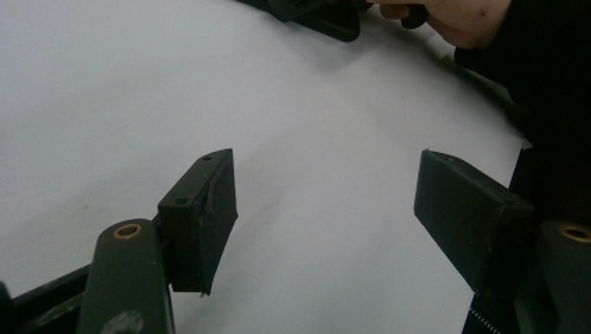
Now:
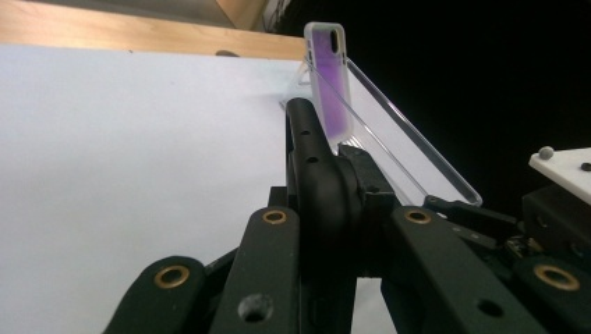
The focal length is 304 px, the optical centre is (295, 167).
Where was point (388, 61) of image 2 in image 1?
out of view
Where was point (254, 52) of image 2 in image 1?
out of view
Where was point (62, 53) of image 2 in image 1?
out of view
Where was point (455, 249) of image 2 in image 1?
on the gripper
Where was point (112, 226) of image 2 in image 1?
out of view
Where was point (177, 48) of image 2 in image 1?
out of view
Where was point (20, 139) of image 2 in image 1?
out of view
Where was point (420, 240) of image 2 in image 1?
on the gripper
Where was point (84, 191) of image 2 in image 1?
out of view
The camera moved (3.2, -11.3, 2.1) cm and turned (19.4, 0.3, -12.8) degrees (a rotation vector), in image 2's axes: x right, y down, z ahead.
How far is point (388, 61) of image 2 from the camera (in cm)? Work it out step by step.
In image 1: out of view, so can't triangulate
Depth ≈ 111.9 cm
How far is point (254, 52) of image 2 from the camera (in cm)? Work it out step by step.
In image 1: out of view, so can't triangulate
Depth ≈ 50.0 cm
